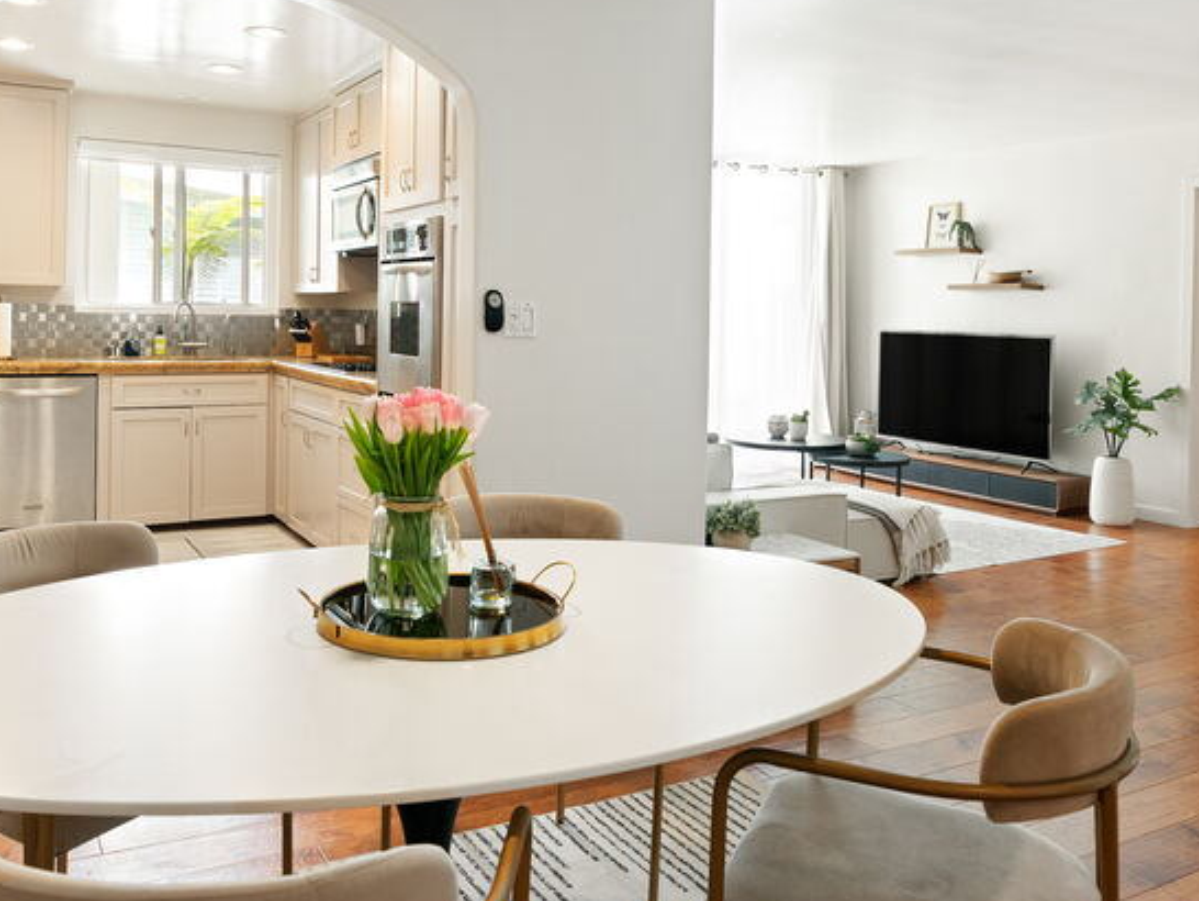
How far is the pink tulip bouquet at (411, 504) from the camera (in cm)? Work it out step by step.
Edge pixels: (426, 387), (376, 616)
True size ~ 34.0 cm
Apparent size = sqrt((426 - 376)**2 + (616 - 387)**2) = 234 px
Focal length ~ 1100 px
Depth = focal length * true size / apparent size = 1100 * 34.0 / 234 = 159.8 cm
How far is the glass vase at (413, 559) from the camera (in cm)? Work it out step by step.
Edge pixels: (412, 498), (405, 621)
True size ~ 18.0 cm
Apparent size = sqrt((412 - 405)**2 + (621 - 498)**2) = 123 px
Depth = focal length * true size / apparent size = 1100 * 18.0 / 123 = 161.0 cm
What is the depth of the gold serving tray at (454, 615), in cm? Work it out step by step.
Edge pixels: (314, 620), (564, 608)
True size ~ 35.6 cm
Apparent size = sqrt((564 - 314)**2 + (620 - 608)**2) = 250 px
Depth = focal length * true size / apparent size = 1100 * 35.6 / 250 = 156.6 cm
